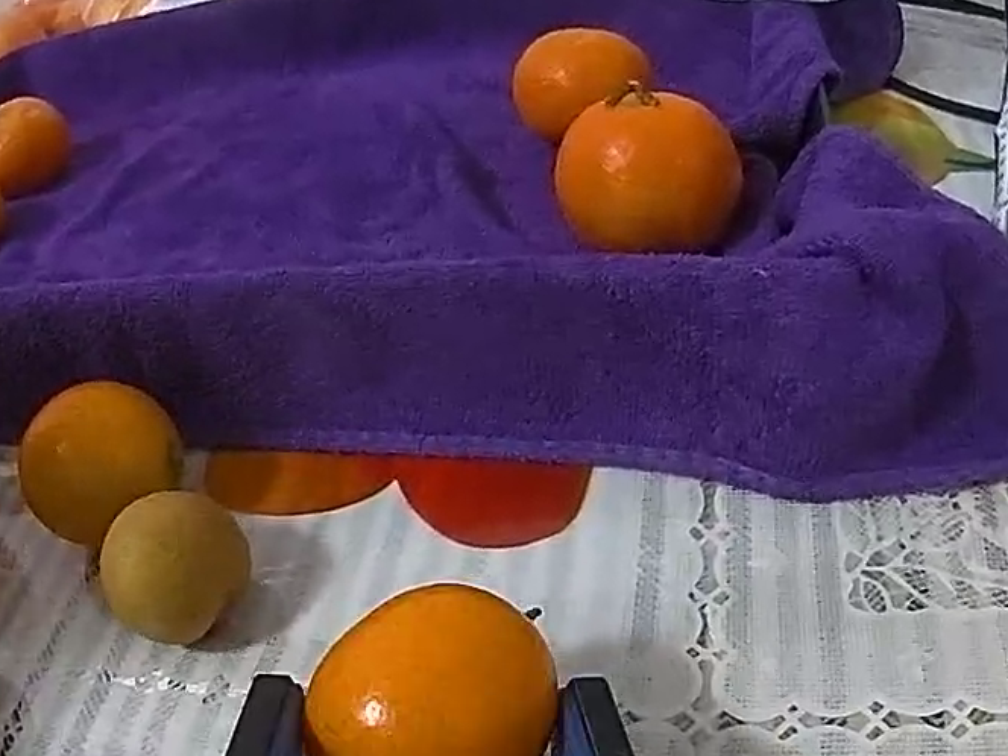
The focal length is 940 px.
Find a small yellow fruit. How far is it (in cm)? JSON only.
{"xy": [170, 559], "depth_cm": 15.7}
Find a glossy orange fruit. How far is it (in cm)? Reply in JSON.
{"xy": [642, 161], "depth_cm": 19.1}
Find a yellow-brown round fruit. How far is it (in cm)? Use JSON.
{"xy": [103, 442], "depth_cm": 17.2}
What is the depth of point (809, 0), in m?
0.24
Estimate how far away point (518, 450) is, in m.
0.18
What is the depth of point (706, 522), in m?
0.16
